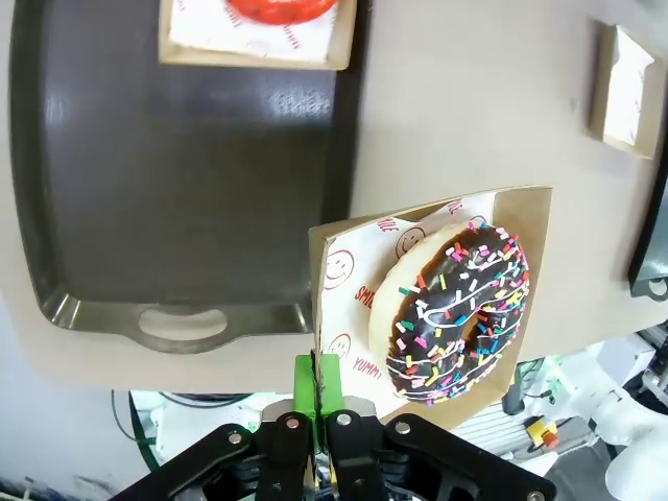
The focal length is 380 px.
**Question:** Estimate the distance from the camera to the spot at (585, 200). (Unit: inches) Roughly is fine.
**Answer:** 15

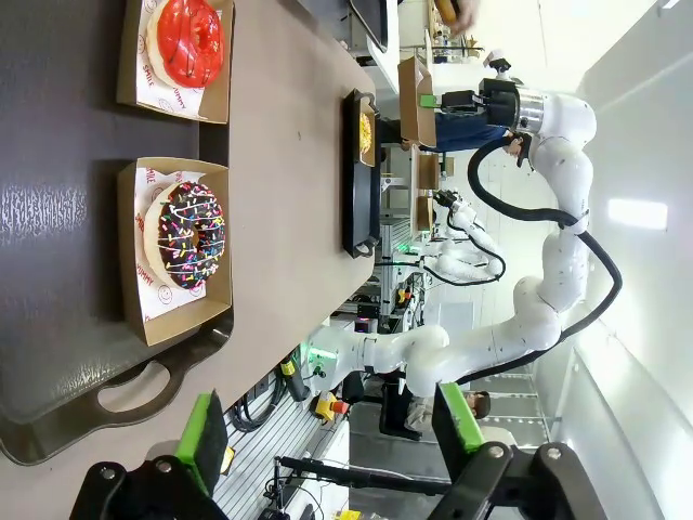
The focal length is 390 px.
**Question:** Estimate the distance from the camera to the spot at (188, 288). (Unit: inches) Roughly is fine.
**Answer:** 13

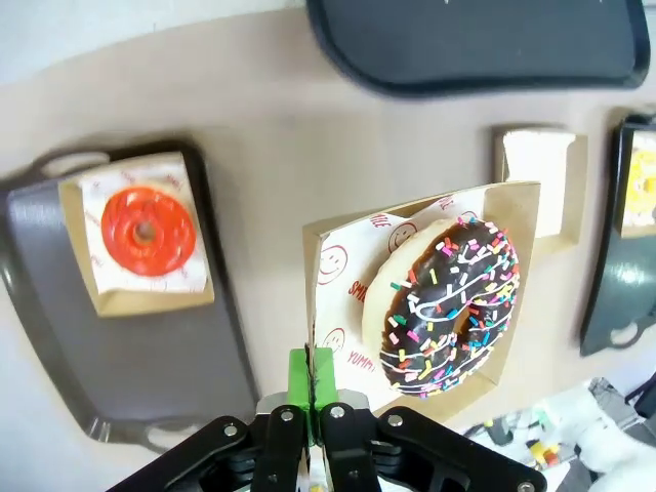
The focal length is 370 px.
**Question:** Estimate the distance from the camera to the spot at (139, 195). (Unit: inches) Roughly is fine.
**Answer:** 12

